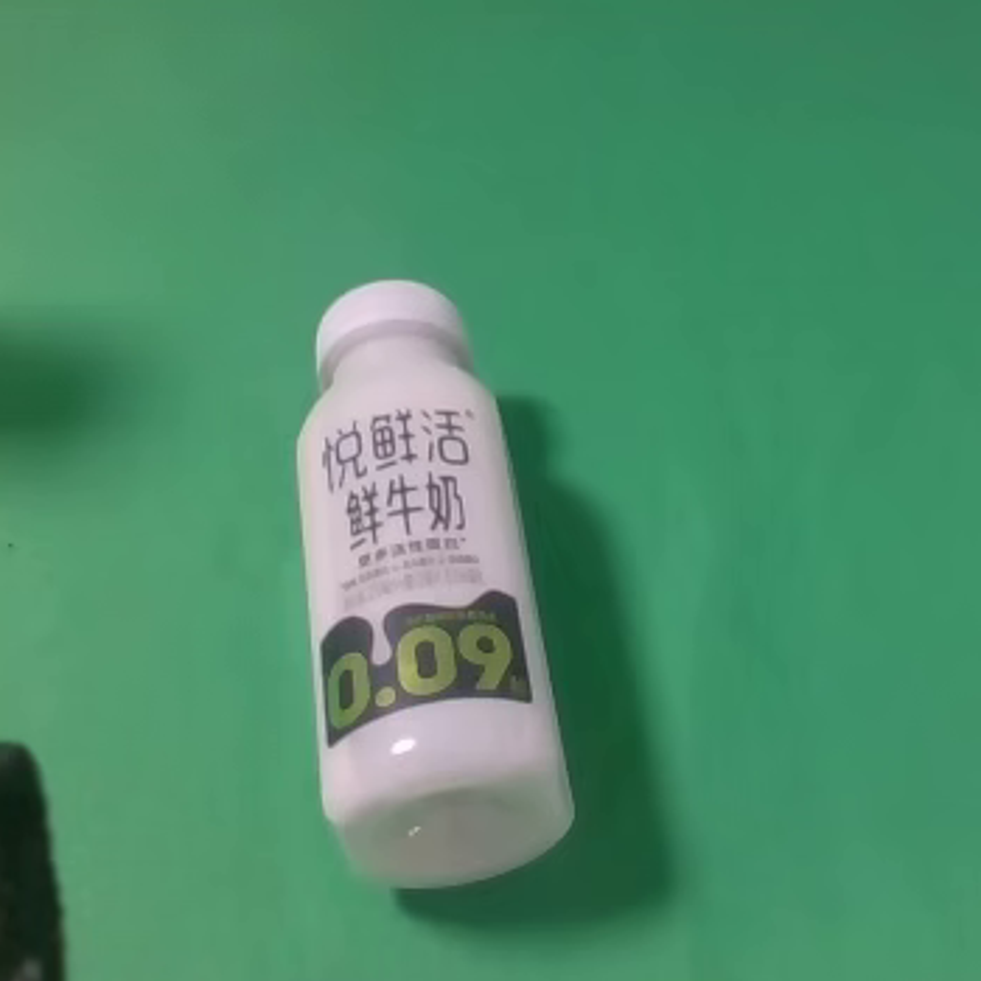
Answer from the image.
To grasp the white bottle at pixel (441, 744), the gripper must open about 1.9 in.
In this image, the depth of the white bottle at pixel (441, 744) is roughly 13.6 in.
